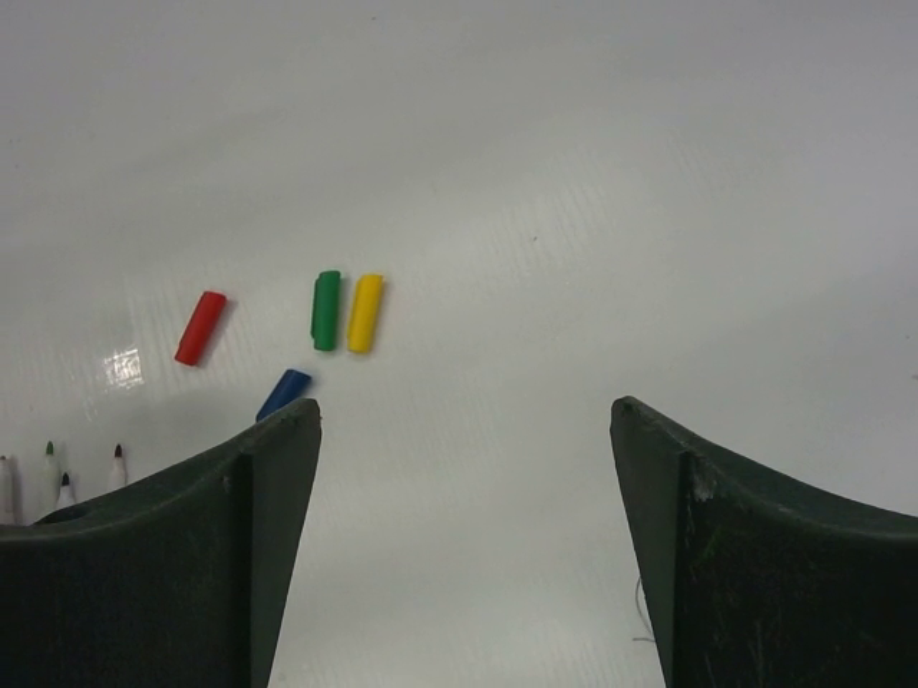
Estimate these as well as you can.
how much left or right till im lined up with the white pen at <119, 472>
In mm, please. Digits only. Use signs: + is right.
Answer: -183
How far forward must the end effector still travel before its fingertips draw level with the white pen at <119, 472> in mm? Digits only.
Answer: 54
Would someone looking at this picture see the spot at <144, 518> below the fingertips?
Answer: yes
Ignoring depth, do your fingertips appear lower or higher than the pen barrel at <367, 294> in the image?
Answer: lower
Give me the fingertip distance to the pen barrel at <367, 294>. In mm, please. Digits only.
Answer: 159
